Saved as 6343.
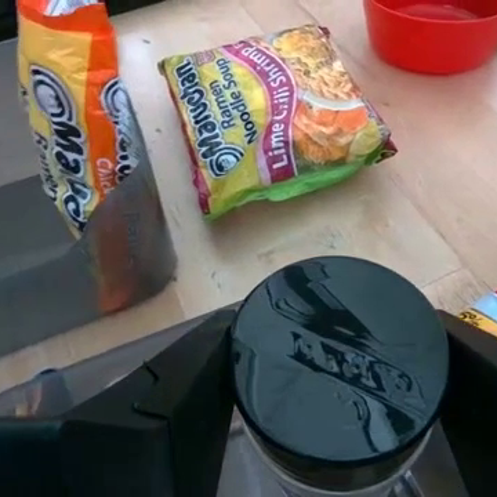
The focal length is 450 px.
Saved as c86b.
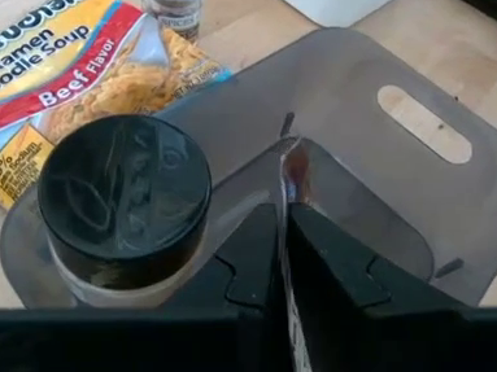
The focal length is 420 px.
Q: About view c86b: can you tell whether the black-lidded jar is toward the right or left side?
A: Left.
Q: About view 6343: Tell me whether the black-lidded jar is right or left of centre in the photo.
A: Right.
